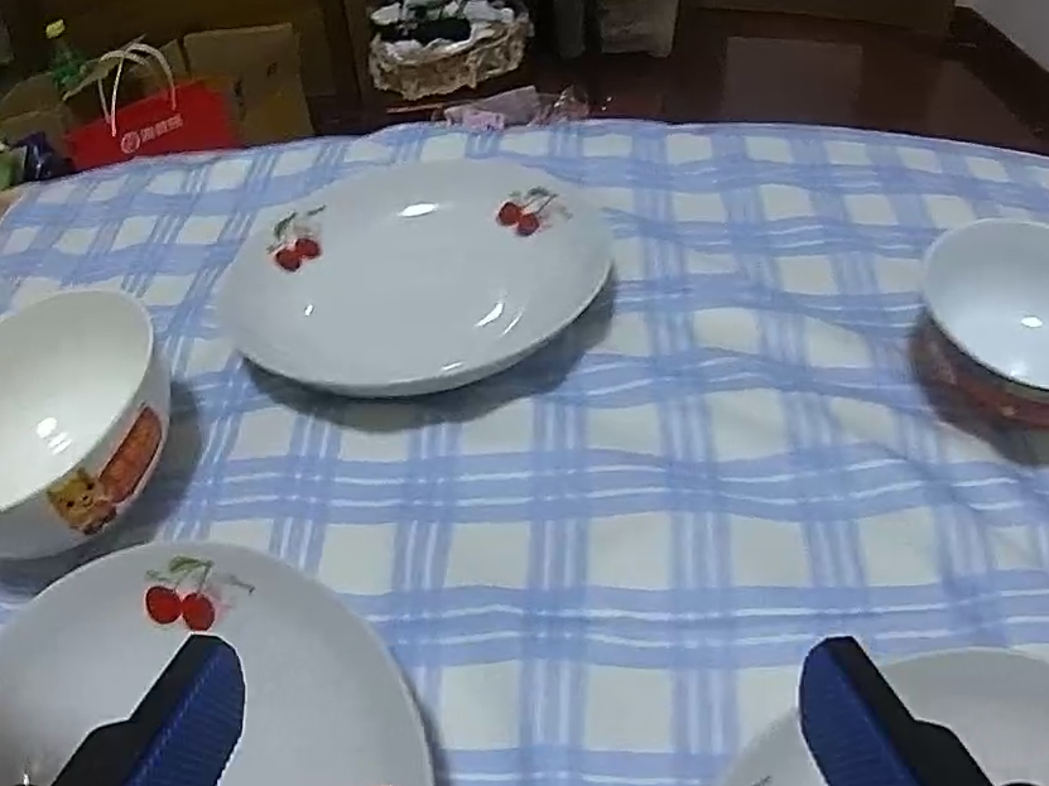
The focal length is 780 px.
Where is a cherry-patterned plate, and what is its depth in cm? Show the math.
Position in the image: (419, 278)
Endpoints: (222, 328), (609, 225)
Size in pixels = √((609 - 222)² + (328 - 225)²) = 400 px
True size ≈ 18.9 cm
Distance from the camera = focal length · true size / size in pixels = 780 · 18.9 / 400 = 36.9 cm
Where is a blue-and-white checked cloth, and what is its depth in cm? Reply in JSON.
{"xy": [651, 480], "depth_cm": 28.7}
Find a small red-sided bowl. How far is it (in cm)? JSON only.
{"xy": [1030, 328], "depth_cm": 30.4}
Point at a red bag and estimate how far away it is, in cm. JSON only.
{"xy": [145, 128], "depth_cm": 92.4}
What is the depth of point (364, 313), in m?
0.37
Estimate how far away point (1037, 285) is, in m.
0.30
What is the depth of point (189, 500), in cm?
30.4
